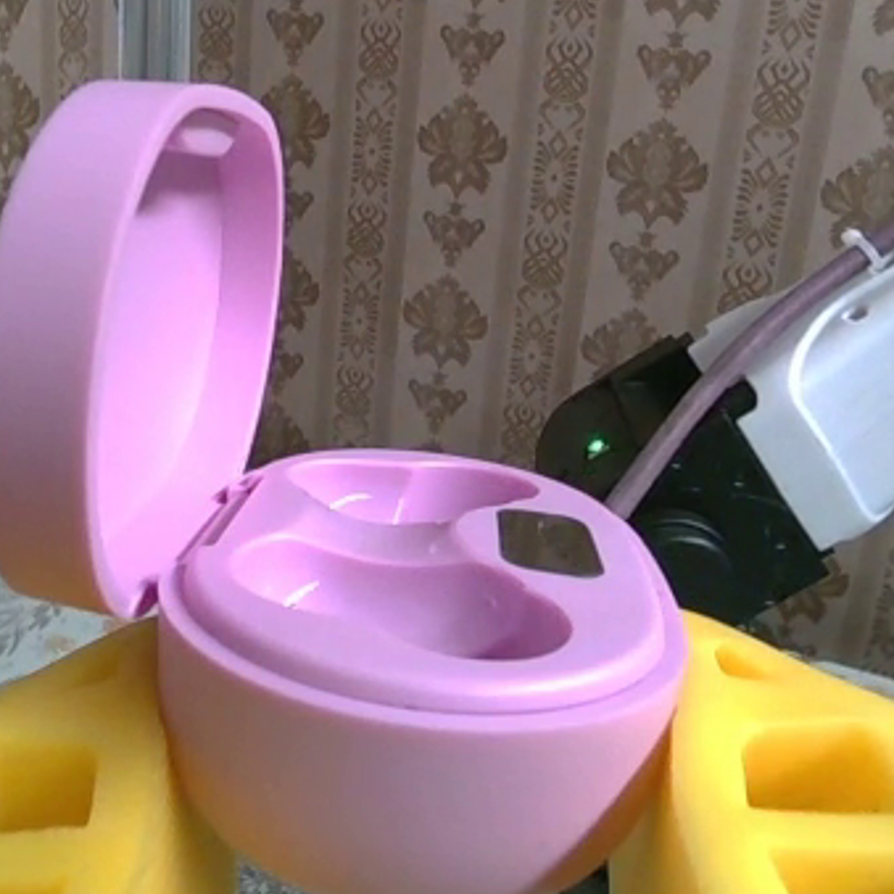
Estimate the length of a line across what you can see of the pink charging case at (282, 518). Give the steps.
True size ≈ 5.7 cm
Edge pixels: (9, 206), (589, 869)
Size in pixels = √((589 − 9)² + (869 − 206)²) = 881 px
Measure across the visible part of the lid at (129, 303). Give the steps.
True size ≈ 3.7 cm
Edge pixels: (79, 606), (166, 86)
Size in pixels = √((166 − 79)² + (606 − 86)²) = 527 px
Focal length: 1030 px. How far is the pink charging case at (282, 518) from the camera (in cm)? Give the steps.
Distance from the camera = focal length × true size ÷ size in pixels = 1030 × 5.7 ÷ 881 = 6.7 cm
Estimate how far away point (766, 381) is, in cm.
26.9
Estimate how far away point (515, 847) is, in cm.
6.3
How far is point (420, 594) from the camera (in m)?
0.080
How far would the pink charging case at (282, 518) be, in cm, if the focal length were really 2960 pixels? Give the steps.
Distance from the camera = focal length × true size ÷ size in pixels = 2960 × 5.7 ÷ 881 = 19.2 cm
